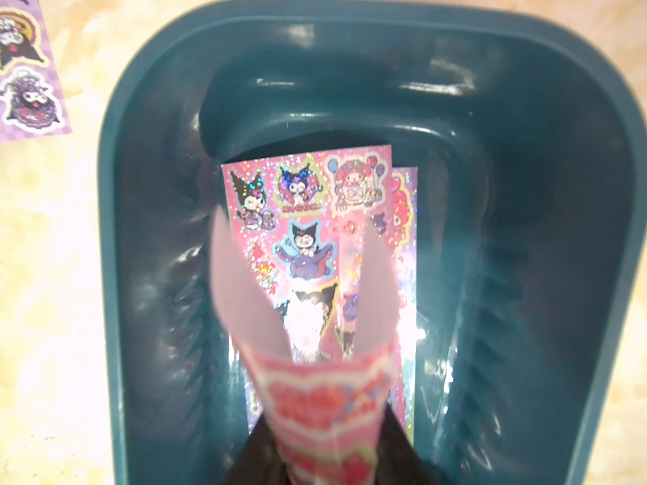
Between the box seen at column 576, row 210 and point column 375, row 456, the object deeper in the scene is the box seen at column 576, row 210.
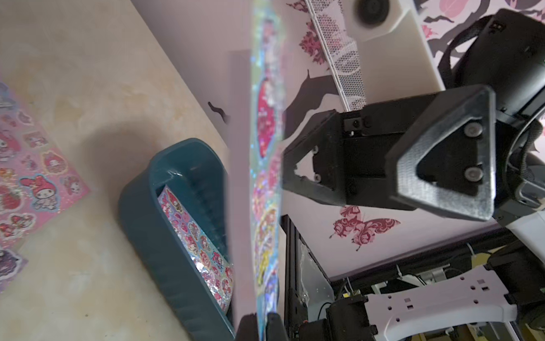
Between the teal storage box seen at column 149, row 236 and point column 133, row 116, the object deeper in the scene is point column 133, row 116.
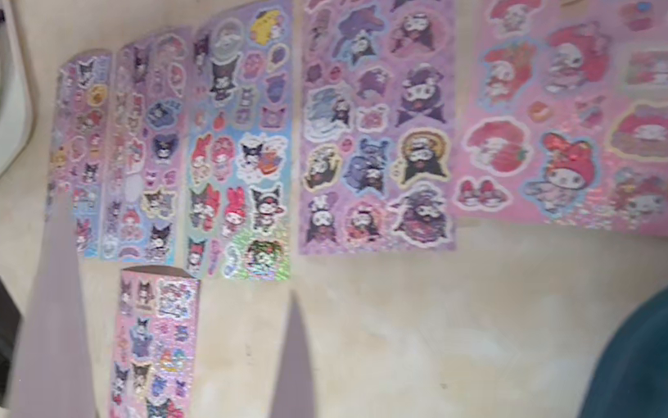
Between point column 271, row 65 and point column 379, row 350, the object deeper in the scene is point column 271, row 65.
